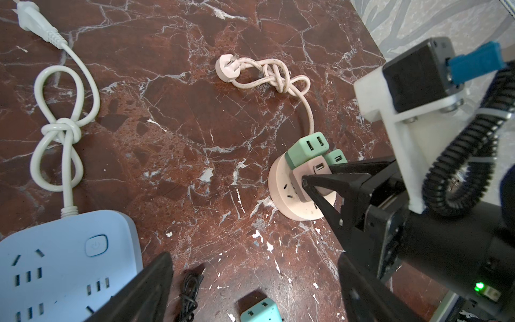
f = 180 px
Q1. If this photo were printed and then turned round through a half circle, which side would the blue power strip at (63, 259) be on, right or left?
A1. right

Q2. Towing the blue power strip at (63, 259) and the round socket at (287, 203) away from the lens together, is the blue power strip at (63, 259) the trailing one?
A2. yes

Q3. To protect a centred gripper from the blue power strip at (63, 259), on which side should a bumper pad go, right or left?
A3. left

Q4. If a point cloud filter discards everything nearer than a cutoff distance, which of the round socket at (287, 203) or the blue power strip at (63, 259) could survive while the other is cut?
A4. the round socket

